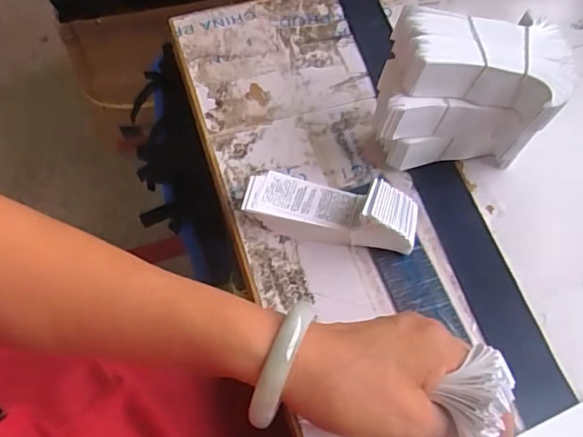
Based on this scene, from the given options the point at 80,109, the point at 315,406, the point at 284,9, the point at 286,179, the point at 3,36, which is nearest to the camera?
the point at 315,406

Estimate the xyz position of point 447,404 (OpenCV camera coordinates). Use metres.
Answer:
(0.081, 0.096, 0.270)

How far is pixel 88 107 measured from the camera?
1.334 meters

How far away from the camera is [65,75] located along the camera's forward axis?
1362 mm

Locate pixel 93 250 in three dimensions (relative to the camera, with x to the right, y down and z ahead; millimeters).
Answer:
(-112, 18, 290)

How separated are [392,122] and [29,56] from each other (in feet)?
4.753

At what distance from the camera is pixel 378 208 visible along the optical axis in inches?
13.65

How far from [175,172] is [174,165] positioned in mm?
14

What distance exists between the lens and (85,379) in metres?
0.358

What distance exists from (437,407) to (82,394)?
0.232 metres

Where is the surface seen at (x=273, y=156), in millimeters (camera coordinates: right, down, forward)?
(-15, -51, 428)

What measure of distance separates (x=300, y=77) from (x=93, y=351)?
11.92 inches

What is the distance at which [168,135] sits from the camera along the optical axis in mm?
960

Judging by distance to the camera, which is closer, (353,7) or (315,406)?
(315,406)

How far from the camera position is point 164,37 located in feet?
3.370

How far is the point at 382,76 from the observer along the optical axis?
0.397 metres

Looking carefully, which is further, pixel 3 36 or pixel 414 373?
pixel 3 36

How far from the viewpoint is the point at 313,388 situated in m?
0.253

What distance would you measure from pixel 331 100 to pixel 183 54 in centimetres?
14.7

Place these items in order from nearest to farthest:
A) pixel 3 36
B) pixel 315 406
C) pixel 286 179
pixel 315 406 → pixel 286 179 → pixel 3 36

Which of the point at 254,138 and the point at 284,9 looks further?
the point at 284,9

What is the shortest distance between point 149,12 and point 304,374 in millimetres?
930

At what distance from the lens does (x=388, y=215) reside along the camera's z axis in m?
0.351
